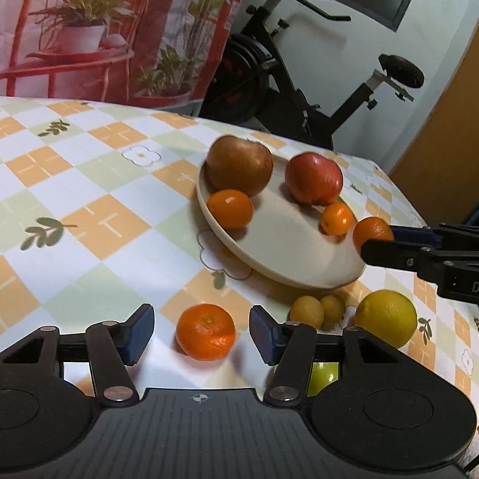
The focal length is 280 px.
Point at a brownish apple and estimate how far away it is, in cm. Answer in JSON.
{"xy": [238, 164], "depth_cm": 24.4}
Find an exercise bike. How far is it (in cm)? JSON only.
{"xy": [240, 94], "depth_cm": 120.2}
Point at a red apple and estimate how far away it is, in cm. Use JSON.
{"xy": [314, 177], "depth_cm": 27.9}
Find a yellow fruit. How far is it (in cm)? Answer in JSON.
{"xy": [385, 313], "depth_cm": 18.5}
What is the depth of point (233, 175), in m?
0.25
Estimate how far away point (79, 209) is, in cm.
22.2
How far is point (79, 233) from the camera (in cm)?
20.7
